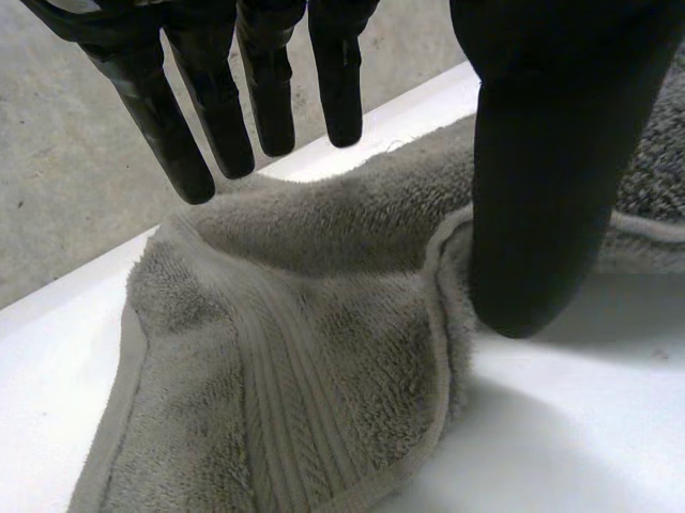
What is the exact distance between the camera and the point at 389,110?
0.742m

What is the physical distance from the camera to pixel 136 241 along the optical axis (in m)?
0.566

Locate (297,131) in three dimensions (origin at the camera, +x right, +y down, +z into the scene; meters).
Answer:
(-0.078, -0.216, 0.707)

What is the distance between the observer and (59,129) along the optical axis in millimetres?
519

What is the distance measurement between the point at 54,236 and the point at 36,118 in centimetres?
14.5

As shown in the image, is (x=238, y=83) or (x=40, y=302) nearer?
(x=40, y=302)

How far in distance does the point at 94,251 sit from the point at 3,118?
7.19 inches

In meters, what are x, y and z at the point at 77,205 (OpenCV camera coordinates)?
(-0.346, -0.071, 0.542)

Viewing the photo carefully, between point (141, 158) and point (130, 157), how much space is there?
0.58 inches

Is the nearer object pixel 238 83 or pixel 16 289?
pixel 16 289

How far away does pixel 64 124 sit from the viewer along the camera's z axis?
0.521m

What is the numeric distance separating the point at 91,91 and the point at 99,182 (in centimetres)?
11.5

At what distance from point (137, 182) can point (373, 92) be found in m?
0.447

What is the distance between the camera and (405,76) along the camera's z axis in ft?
2.701

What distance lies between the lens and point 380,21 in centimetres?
77.0

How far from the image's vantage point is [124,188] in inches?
22.45

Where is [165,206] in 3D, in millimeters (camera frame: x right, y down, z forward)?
(-257, -77, 604)

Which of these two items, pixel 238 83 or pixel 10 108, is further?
pixel 238 83

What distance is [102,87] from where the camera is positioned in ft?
1.765

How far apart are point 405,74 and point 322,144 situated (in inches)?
10.89

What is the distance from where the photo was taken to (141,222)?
1.935ft
